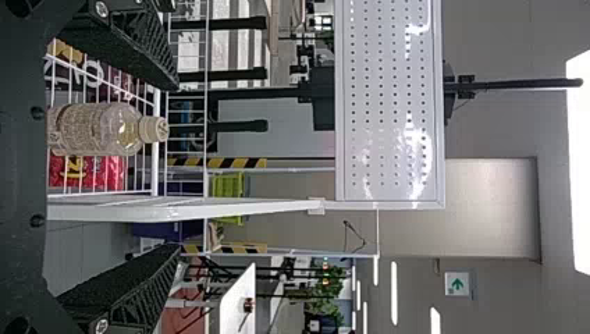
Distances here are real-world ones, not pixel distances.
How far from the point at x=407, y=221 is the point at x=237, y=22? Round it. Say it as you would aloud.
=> Six feet
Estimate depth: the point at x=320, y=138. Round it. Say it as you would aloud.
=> Seven feet
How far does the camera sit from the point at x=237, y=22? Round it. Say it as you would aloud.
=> Six feet
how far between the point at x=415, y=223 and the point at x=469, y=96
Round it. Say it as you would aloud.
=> Three feet
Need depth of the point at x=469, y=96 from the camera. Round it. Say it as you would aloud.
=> Five feet
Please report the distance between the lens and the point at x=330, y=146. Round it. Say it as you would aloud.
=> Seven feet
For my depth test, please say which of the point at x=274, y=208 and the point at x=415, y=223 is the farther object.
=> The point at x=415, y=223
